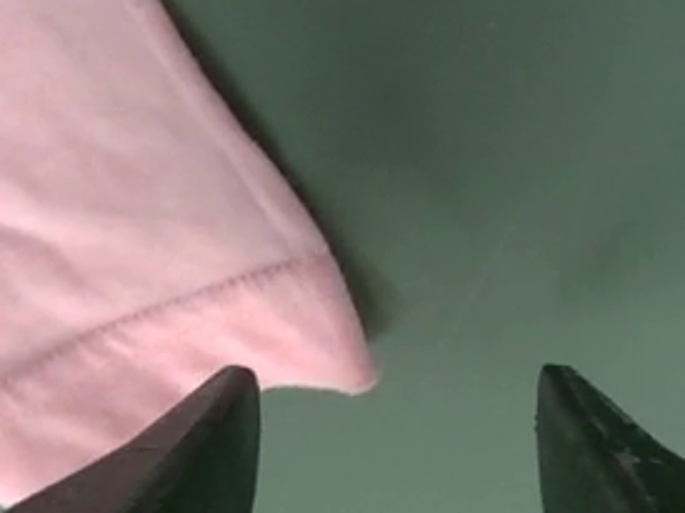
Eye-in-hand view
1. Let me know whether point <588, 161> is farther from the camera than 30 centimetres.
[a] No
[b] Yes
a
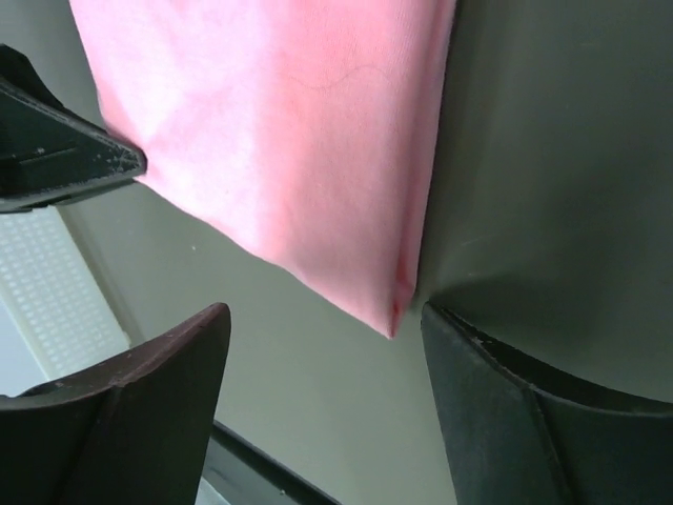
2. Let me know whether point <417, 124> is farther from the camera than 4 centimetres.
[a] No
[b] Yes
b
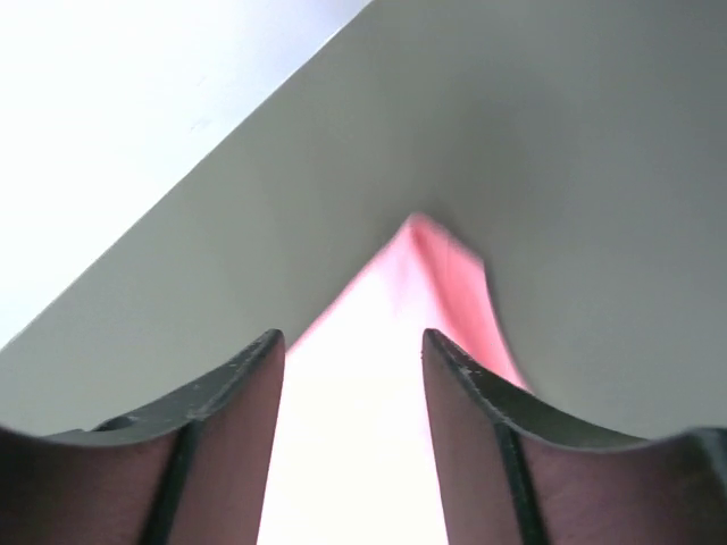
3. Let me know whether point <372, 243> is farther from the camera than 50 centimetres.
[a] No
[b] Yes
a
